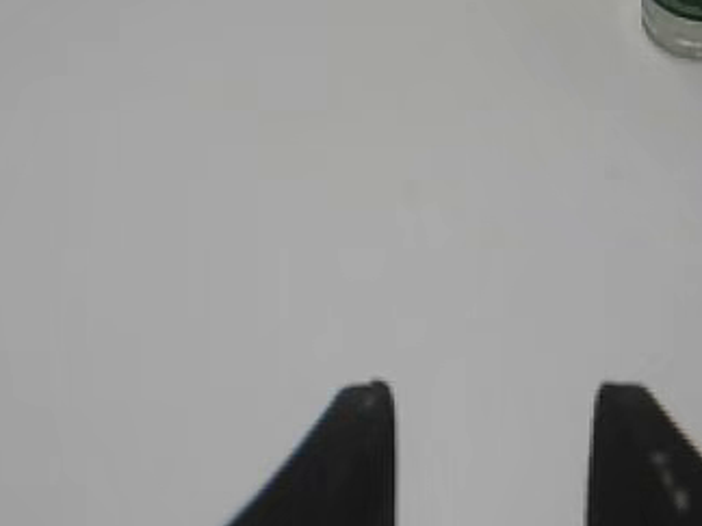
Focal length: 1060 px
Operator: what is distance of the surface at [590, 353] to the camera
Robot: about 0.396 metres
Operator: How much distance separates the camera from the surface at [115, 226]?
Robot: about 0.467 metres
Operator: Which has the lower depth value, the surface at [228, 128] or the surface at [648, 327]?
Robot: the surface at [648, 327]
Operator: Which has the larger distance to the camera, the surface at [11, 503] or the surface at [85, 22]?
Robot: the surface at [85, 22]
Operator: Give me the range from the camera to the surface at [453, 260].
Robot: about 0.431 metres
